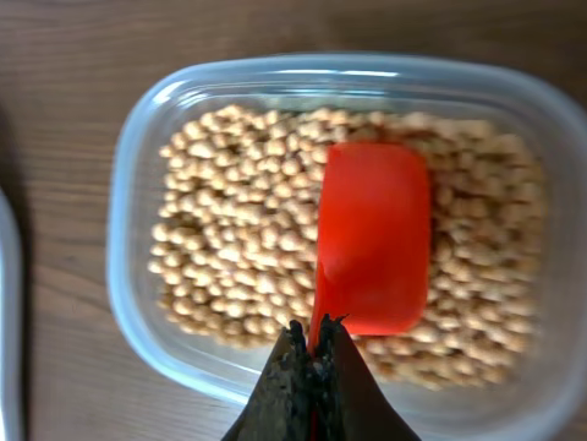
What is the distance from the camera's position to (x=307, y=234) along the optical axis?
14.5 cm

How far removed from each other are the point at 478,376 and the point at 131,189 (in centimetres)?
14.3

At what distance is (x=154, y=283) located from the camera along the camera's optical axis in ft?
0.522

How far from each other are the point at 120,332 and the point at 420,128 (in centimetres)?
21.2

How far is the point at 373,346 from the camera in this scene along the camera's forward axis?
14.0cm

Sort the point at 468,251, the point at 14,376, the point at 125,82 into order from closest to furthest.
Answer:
the point at 468,251 < the point at 125,82 < the point at 14,376

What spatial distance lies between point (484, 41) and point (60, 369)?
312 millimetres

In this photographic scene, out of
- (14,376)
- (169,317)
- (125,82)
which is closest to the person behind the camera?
(169,317)

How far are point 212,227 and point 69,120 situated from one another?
0.526 ft

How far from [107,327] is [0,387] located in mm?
81

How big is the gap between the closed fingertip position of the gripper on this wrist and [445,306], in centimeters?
6.4

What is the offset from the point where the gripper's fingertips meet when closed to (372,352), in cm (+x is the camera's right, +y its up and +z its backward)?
(2.6, -1.2, -4.5)

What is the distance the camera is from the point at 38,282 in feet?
0.878

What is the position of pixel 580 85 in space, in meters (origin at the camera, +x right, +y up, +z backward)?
(0.120, 0.057, -0.161)

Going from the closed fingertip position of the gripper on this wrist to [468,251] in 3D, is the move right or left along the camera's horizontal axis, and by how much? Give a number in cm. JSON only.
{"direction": "right", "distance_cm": 5.7}

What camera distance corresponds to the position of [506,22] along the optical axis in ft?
0.555

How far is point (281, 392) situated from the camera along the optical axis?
0.227 feet

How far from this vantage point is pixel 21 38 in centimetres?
26.3

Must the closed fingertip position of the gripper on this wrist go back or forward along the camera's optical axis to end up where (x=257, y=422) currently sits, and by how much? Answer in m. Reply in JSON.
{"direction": "back", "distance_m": 0.034}

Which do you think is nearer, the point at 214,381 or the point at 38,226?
the point at 214,381

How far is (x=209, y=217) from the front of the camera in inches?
6.24

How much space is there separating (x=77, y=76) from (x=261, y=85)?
6.65 inches

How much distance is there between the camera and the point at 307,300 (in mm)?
147

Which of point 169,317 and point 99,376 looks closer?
point 169,317

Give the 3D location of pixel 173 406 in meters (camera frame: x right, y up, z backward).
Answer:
(-0.071, -0.110, -0.236)

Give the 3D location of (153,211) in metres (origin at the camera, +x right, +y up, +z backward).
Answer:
(-0.056, 0.004, -0.159)
